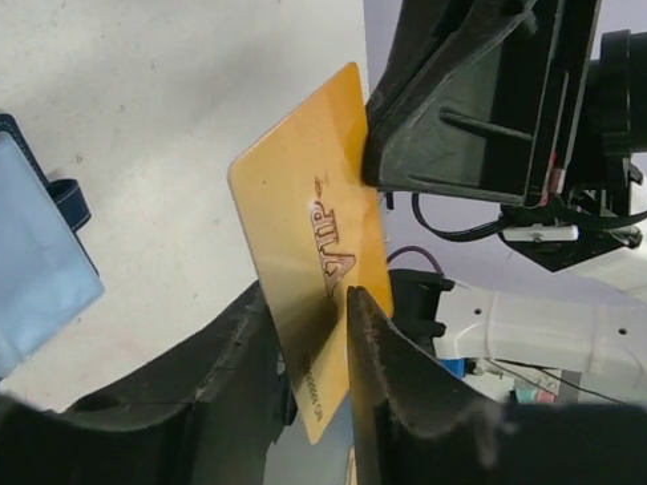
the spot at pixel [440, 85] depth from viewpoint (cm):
16.2
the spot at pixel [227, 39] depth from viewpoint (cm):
42.5
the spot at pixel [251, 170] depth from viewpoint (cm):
11.9
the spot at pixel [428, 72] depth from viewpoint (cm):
16.5
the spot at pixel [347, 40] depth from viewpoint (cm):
65.2
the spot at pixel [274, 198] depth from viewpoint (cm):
12.6
